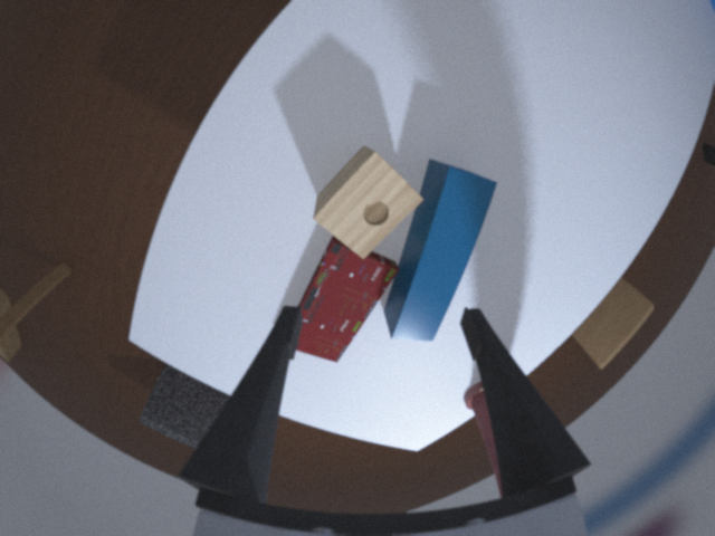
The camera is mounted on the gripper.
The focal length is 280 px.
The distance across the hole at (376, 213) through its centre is 21 mm.
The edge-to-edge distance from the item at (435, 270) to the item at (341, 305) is 5 mm.
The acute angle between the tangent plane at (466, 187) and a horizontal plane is 0°.
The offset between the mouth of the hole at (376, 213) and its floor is 10 mm.
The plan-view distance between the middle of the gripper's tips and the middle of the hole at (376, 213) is 17 mm.
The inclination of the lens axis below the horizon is 61°.
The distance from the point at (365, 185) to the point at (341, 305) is 163 mm.
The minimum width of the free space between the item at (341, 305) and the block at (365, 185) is 17 mm.
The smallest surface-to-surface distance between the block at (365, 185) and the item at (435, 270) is 23 mm.
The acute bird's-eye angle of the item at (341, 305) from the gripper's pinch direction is 63°.
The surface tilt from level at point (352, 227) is 0°.
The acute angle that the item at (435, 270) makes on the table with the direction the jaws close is 78°.
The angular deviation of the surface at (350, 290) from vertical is 90°.
